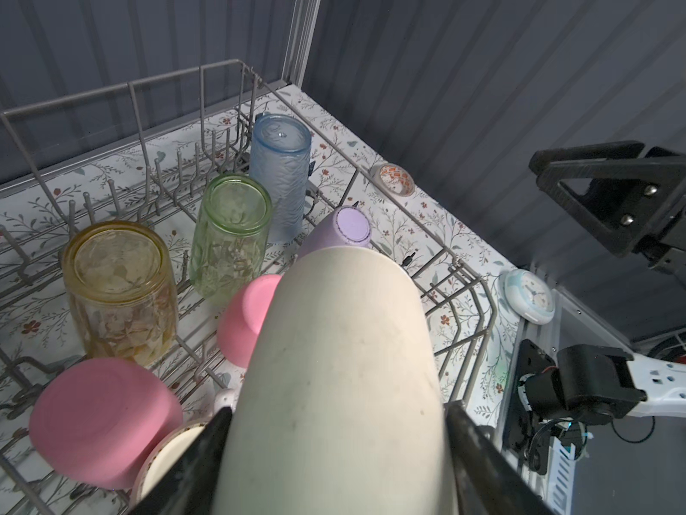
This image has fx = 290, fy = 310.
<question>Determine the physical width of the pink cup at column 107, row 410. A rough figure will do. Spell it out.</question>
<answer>Eight centimetres</answer>
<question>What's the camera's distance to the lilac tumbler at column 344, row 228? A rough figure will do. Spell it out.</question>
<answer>Thirty-three centimetres</answer>
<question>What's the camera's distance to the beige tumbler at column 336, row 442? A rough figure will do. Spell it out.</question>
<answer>Six centimetres</answer>
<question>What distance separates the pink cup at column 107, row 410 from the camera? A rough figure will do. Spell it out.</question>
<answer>Nineteen centimetres</answer>
